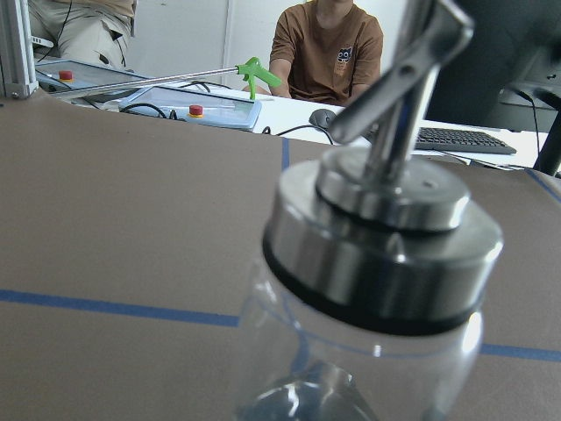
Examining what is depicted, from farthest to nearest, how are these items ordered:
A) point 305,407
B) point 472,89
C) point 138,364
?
point 472,89 → point 138,364 → point 305,407

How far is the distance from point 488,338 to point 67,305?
0.989ft

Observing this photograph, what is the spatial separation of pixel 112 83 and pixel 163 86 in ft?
0.401

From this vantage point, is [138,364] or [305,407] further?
[138,364]

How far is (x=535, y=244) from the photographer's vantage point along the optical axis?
0.456 m

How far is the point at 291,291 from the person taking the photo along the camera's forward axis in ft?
0.275

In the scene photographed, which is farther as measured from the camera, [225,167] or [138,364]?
[225,167]

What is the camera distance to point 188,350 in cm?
25.1

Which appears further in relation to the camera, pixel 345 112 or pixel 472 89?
pixel 472 89

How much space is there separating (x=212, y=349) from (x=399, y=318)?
198mm

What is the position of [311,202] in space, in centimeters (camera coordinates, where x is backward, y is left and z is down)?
(-8.2, -0.6, -0.1)

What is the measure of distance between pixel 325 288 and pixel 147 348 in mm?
203

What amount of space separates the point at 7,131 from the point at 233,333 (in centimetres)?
40.9

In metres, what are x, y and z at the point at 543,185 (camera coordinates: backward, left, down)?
(-0.628, -0.408, -0.037)

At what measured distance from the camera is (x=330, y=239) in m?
0.076

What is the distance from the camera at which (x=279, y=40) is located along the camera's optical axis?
1672mm

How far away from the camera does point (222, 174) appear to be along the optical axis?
1.578ft

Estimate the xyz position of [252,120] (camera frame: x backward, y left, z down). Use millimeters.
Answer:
(-921, 65, -201)

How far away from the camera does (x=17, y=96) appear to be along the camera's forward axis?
1.860 feet

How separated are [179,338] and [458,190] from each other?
22.0 cm

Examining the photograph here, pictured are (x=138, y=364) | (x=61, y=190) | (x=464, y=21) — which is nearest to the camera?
(x=464, y=21)

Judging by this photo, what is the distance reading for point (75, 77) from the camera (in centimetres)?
100.4

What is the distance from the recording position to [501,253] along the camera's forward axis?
1.388ft
